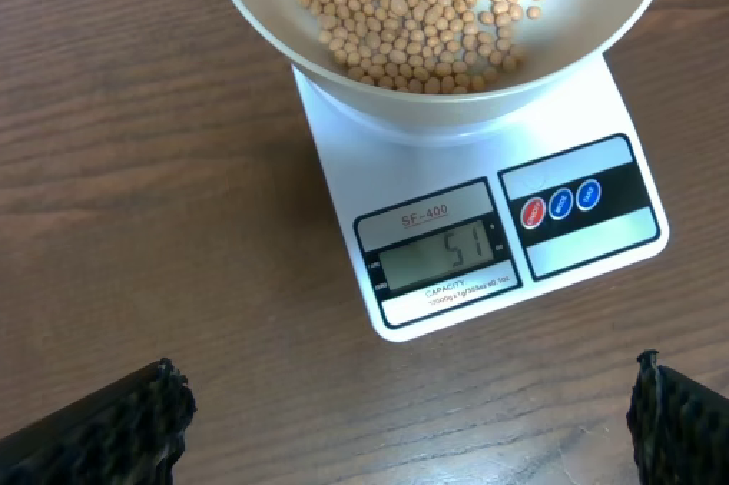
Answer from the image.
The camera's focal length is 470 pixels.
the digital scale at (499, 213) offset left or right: Right: 4 cm
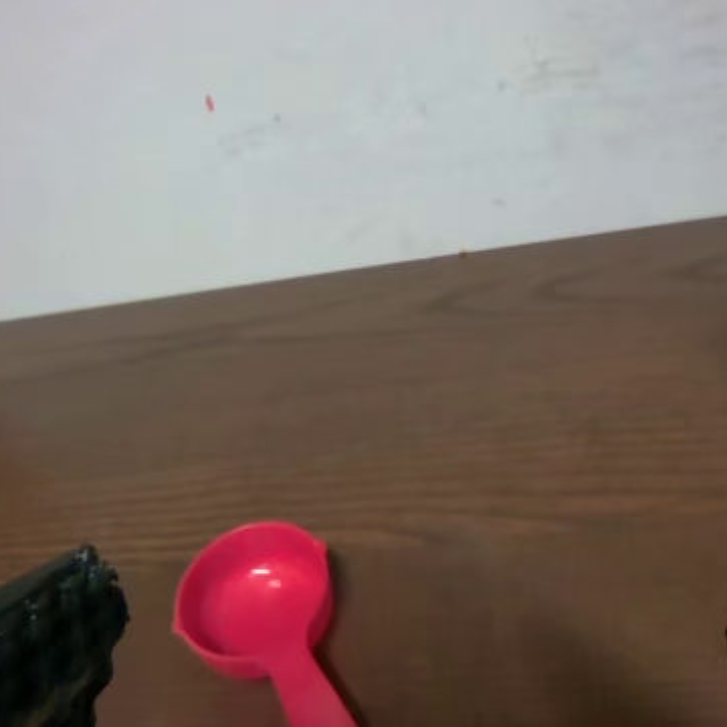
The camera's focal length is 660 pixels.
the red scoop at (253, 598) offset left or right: Left: 8 cm
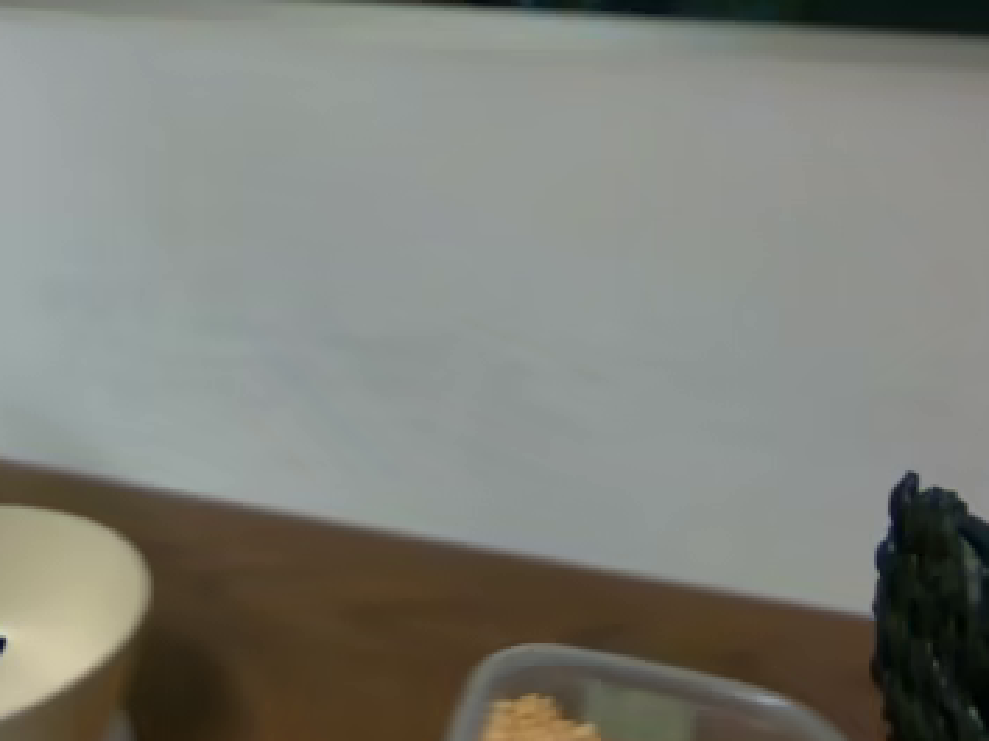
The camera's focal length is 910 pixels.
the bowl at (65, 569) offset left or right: Left: 17 cm
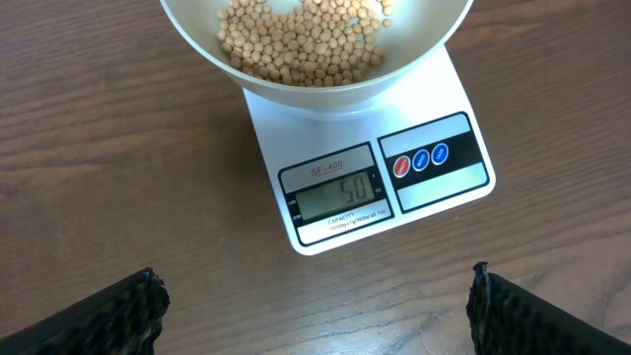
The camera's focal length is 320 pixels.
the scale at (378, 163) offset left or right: Right: 4 cm
